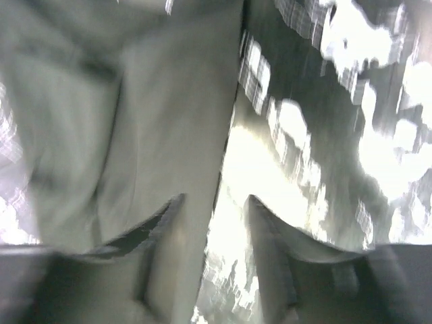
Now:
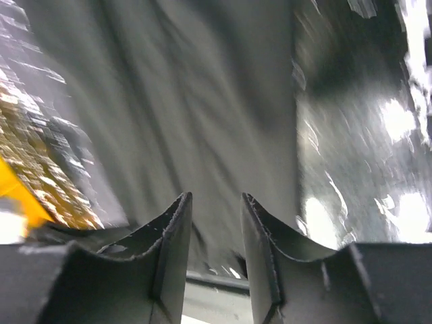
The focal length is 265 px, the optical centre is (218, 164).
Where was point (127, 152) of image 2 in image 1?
out of view
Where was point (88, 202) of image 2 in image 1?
out of view
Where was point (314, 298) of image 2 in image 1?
on the gripper
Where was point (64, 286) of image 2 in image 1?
on the gripper
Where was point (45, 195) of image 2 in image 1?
out of view
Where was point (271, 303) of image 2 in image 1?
on the gripper
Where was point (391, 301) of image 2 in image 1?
on the gripper
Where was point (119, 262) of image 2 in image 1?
on the gripper
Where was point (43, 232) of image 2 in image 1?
out of view
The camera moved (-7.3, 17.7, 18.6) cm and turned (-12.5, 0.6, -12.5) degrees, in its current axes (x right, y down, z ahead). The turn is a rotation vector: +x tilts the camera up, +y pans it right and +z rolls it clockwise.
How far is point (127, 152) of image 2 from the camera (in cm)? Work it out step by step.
In image 1: out of view, so can't triangulate
Estimated depth: about 29.6 cm
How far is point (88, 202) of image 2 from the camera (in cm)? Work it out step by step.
In image 1: out of view, so can't triangulate
Estimated depth: about 42.1 cm
